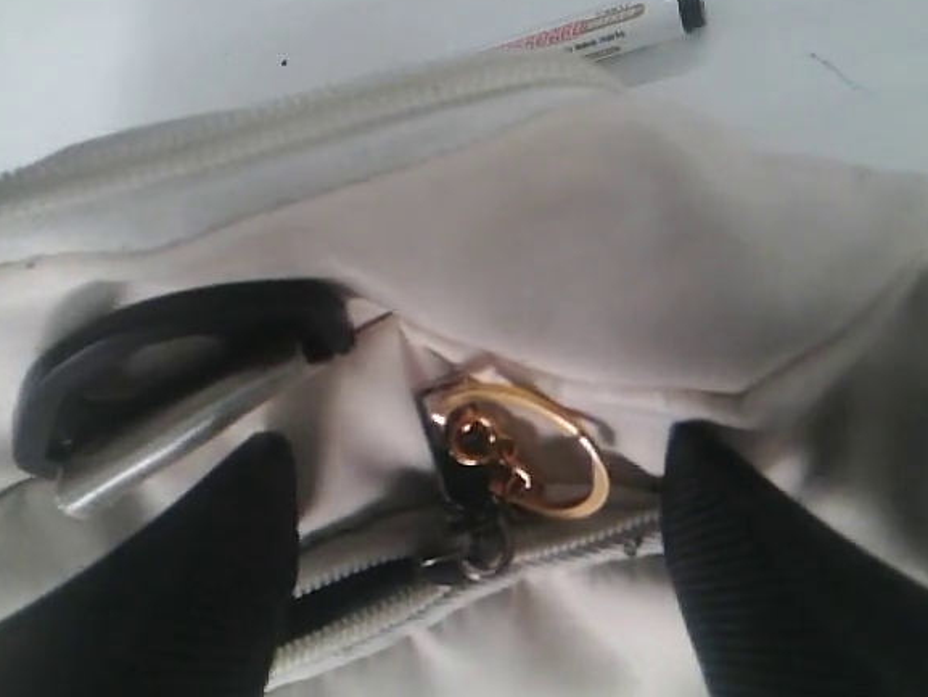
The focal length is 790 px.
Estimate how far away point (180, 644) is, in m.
0.076
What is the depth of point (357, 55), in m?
0.316
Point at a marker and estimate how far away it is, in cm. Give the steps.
Pixel: (650, 20)
Edge pixels: (596, 10), (609, 57)
Size in pixels = sqrt((609 - 596)**2 + (57 - 10)**2) = 49 px
Actual size ~ 1.5 cm
Distance from the camera = focal length * actual size / size in pixels = 790 * 1.5 / 49 = 24.2 cm
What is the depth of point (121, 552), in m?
0.083
